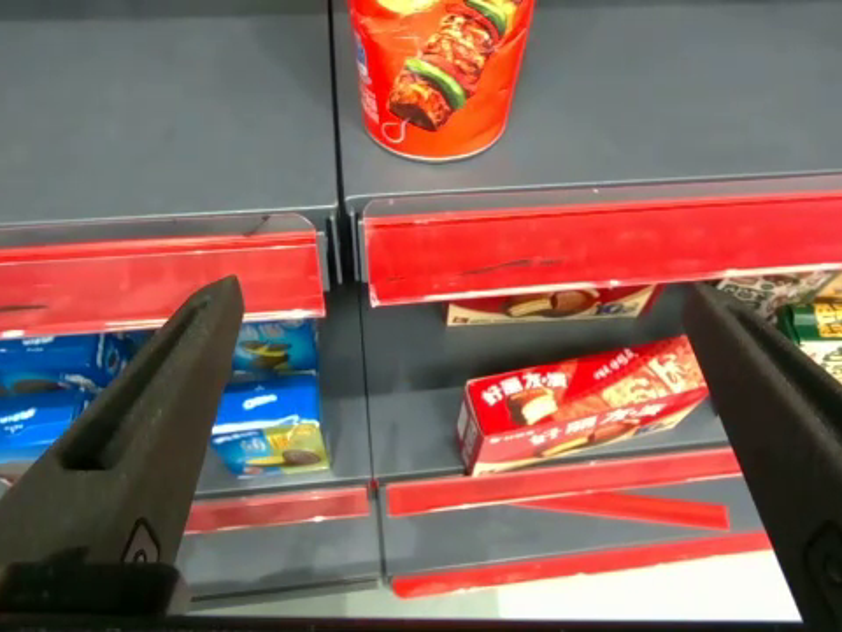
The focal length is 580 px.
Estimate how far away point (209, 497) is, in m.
0.56
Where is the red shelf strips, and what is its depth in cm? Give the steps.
Pixel: (656, 237)
Endpoints: (676, 200), (680, 279)
Size in pixels = sqrt((680 - 676)**2 + (279 - 200)**2) = 79 px
Actual size ~ 3.8 cm
Depth = focal length * actual size / size in pixels = 580 * 3.8 / 79 = 27.9 cm
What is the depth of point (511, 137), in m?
0.26
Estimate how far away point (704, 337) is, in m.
0.12
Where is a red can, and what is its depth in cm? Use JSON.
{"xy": [437, 71], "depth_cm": 21.8}
